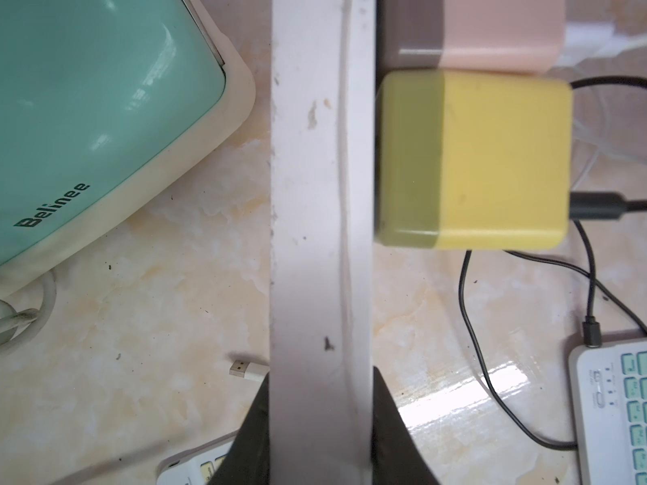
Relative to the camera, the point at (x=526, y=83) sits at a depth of 0.063 metres.
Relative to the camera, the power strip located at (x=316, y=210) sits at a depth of 0.060 metres.
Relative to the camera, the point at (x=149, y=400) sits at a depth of 0.214 metres.
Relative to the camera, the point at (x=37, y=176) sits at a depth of 0.133 metres.
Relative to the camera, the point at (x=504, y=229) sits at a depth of 0.063 metres.
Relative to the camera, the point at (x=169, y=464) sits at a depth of 0.214 metres.
